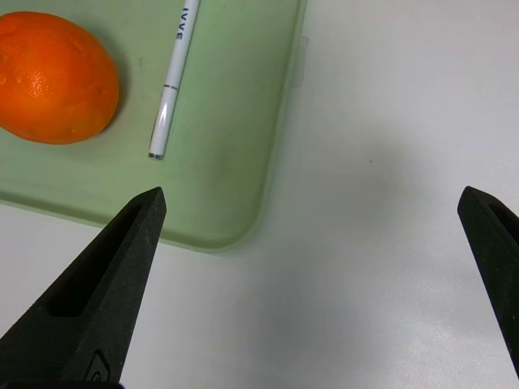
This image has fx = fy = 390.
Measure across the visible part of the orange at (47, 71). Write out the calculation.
Real span ≈ 7.2 cm
Edge pixels: (12, 132), (76, 24)
Span in pixels = √((76 - 12)² + (132 - 24)²) = 126 px
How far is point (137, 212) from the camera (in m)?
0.107
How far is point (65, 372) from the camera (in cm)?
6.3
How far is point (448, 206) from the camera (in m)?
0.218
